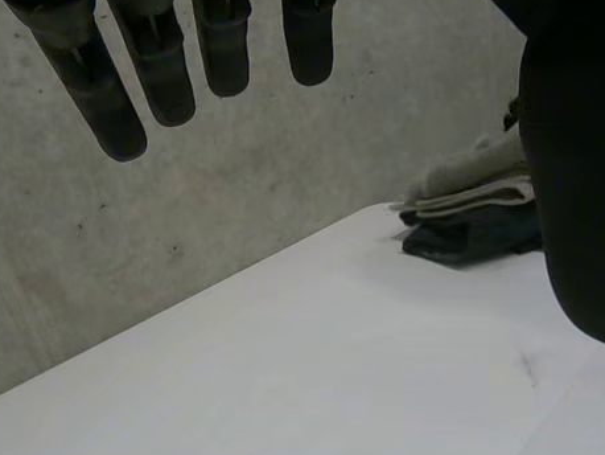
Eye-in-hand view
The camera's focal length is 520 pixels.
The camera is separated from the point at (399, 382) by 434 mm.
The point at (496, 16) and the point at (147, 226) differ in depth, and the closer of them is the point at (147, 226).
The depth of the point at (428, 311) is 542 mm.
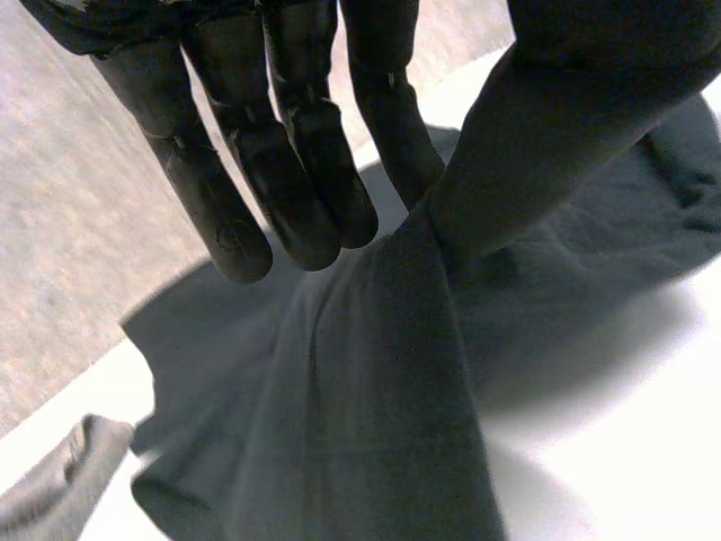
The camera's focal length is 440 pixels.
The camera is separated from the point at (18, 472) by 442 mm.
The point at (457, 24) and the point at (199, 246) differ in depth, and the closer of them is the point at (199, 246).
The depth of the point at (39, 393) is 564 mm.
